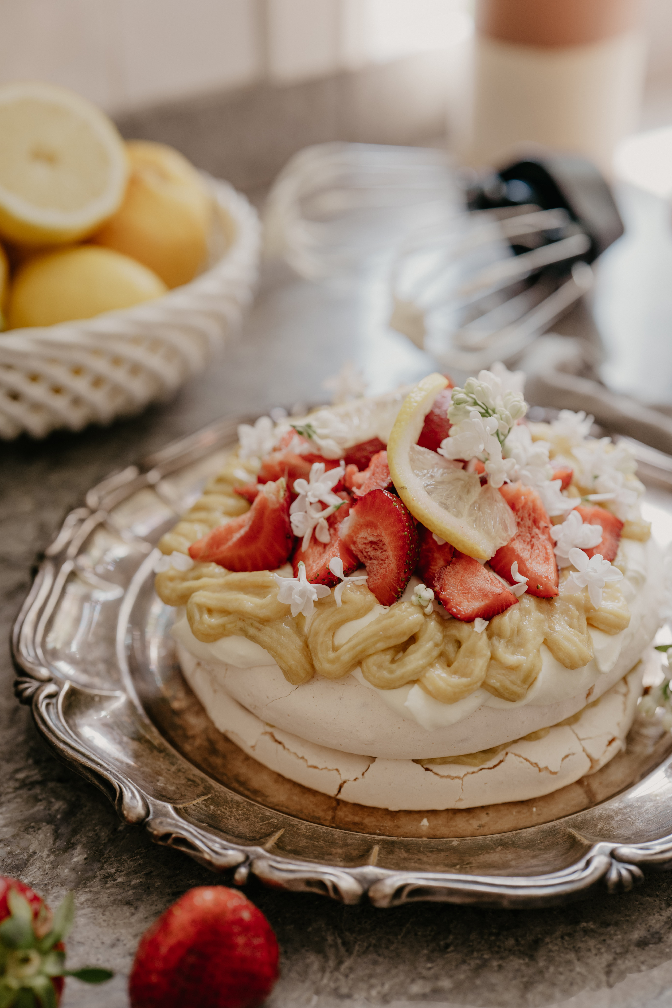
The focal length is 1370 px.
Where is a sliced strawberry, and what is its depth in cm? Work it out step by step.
Pixel: (383, 542)
Edges: (372, 490), (395, 601)
Apparent size = √((395 − 372)² + (601 − 490)²) = 113 px
Actual size ≈ 4.2 cm
Distance = focal length × actual size ÷ apparent size = 1370 × 4.2 ÷ 113 = 50.9 cm
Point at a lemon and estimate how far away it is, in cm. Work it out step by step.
Pixel: (443, 483)
Edges: (399, 410), (490, 555)
Apparent size = √((490 − 399)² + (555 − 410)²) = 171 px
Actual size ≈ 6.5 cm
Distance = focal length × actual size ÷ apparent size = 1370 × 6.5 ÷ 171 = 52.1 cm
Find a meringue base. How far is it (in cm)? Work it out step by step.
Pixel: (415, 777)
Edges: (214, 721), (621, 749)
Apparent size = √((621 − 214)² + (749 − 721)²) = 408 px
Actual size ≈ 15.7 cm
Distance = focal length × actual size ÷ apparent size = 1370 × 15.7 ÷ 408 = 52.7 cm
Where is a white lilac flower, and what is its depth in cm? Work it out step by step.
Pixel: (487, 402)
Edges: (451, 395), (526, 410)
Apparent size = √((526 − 451)² + (410 − 395)²) = 76 px
Actual size ≈ 2.9 cm
Distance = focal length × actual size ÷ apparent size = 1370 × 2.9 ÷ 76 = 52.3 cm
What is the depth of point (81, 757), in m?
0.509
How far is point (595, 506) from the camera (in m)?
0.564
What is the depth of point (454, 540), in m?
0.506
